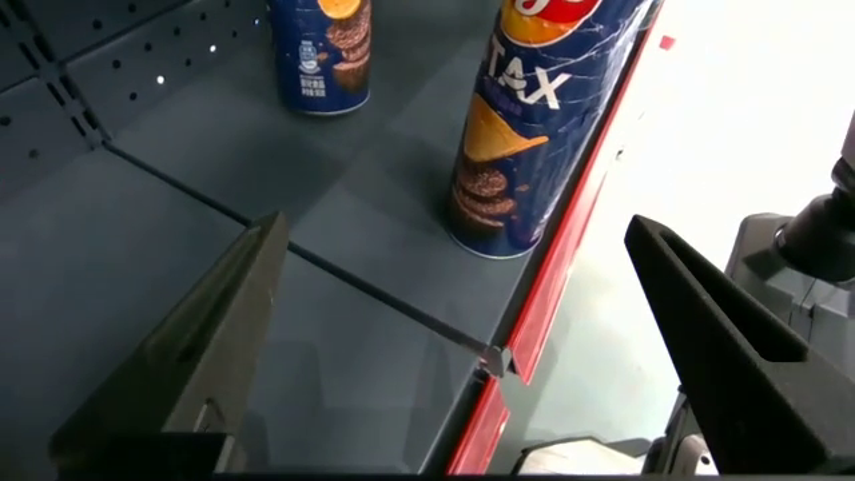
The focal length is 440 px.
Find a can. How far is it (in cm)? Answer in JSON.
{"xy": [563, 40], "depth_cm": 15.5}
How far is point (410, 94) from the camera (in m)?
0.35
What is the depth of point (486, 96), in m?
0.19
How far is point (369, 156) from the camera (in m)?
0.30
